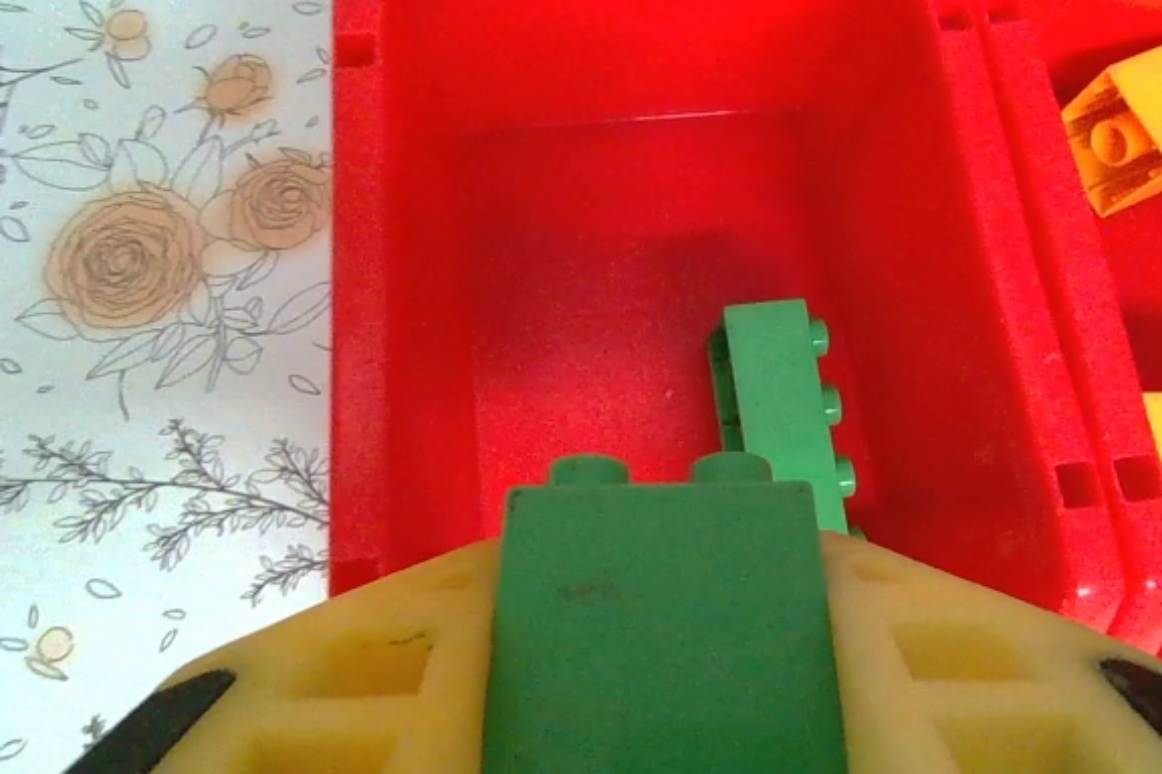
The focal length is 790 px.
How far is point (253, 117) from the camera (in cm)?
21.9
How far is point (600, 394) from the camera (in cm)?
20.0
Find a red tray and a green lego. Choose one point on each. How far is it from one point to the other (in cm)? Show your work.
Red tray: pixel (636, 109), depth ≈ 21.7 cm
Green lego: pixel (664, 631), depth ≈ 7.3 cm
Offset across the image ≈ 8.2 cm
Depth offset = 21.7 - 7.3 = 14.4 cm
Total distance = √(offset across the image² + depth offset²) = √(8.2² + 14.4²) = 16.6 cm
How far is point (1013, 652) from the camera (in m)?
0.069
